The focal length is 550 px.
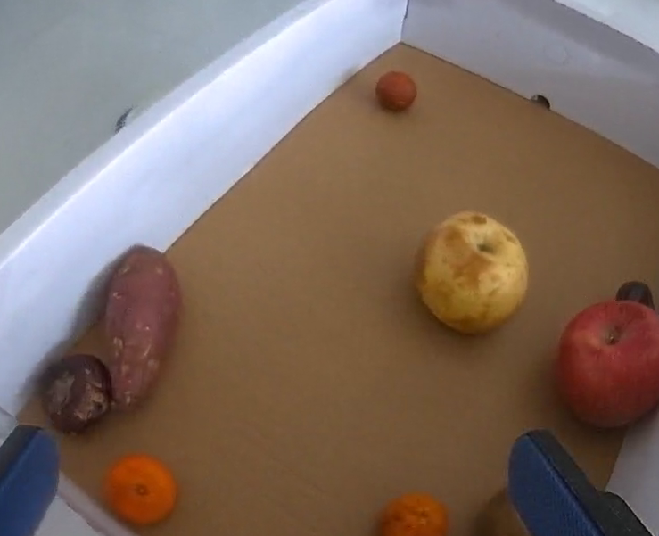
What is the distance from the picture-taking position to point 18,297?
214 mm

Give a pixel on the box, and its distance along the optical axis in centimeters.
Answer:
[145, 148], 24.8 centimeters

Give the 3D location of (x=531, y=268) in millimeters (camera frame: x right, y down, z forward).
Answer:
(129, 0, 333)

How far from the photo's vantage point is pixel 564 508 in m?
0.083

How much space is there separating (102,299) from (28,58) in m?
1.471

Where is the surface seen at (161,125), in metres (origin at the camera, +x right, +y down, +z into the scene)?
(-0.080, -0.069, 0.250)

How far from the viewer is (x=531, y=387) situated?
28.6cm

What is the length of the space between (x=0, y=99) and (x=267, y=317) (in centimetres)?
136.6

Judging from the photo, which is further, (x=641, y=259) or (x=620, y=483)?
(x=641, y=259)

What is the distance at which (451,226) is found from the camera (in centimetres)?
28.1

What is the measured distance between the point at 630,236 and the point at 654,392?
0.528 ft

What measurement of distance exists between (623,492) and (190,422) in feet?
0.712

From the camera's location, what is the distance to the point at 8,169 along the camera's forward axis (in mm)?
1103

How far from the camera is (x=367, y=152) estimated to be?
0.380 metres

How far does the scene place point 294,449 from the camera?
0.841 ft

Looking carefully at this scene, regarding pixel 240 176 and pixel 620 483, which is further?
pixel 240 176

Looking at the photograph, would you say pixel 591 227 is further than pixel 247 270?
Yes

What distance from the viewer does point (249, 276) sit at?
0.312 meters
